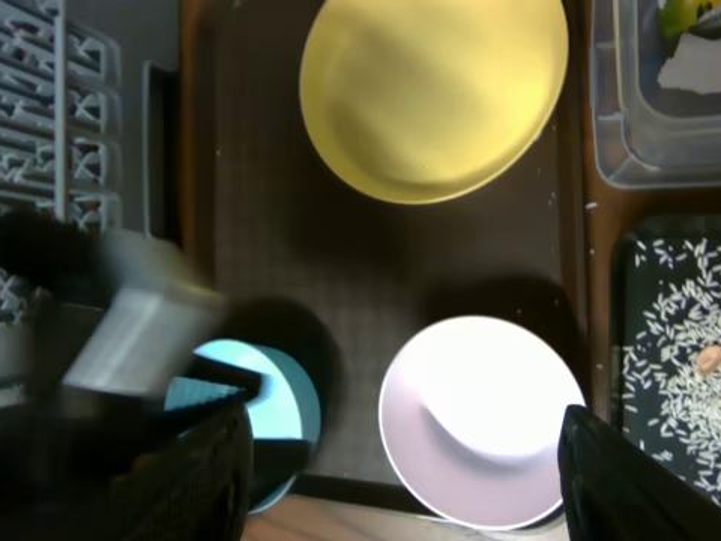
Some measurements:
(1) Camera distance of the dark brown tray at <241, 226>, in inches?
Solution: Its depth is about 15.9 inches.
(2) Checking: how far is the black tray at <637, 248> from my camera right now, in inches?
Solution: Depth: 10.9 inches.
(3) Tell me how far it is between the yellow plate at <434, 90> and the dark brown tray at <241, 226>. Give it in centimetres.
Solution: I'd say 18.6 centimetres.
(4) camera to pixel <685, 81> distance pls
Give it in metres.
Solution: 0.253 metres from the camera.
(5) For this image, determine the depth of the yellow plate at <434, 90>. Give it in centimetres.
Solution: Close to 33.2 centimetres.
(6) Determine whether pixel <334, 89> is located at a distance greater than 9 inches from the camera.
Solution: Yes
